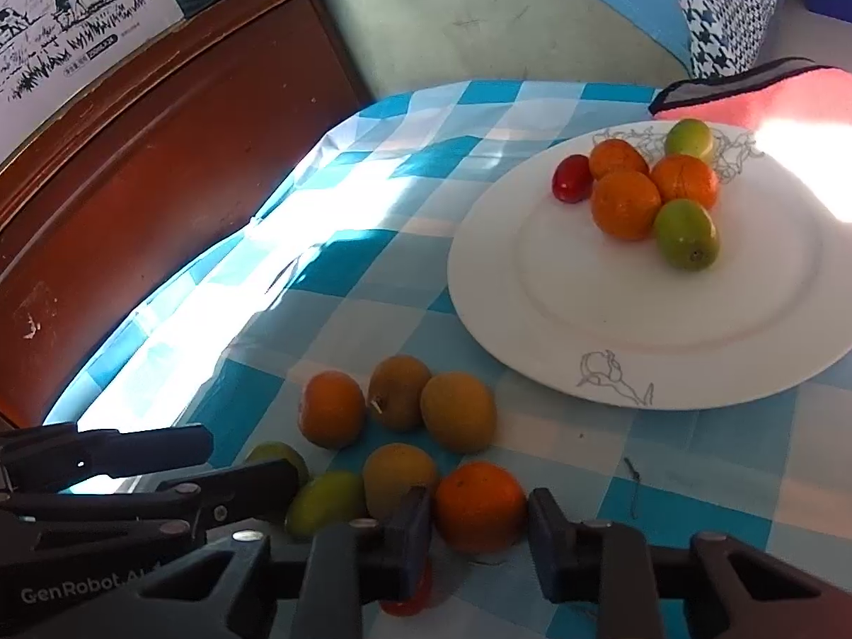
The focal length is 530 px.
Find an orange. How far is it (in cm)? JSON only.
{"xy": [478, 502], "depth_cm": 13.8}
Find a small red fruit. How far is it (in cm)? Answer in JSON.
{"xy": [572, 180], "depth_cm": 25.7}
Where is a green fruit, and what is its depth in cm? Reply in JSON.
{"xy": [686, 234], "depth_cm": 19.7}
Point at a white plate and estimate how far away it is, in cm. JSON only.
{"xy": [584, 311], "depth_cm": 21.5}
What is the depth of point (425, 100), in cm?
43.3
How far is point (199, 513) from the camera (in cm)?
14.8
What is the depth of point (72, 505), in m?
0.114
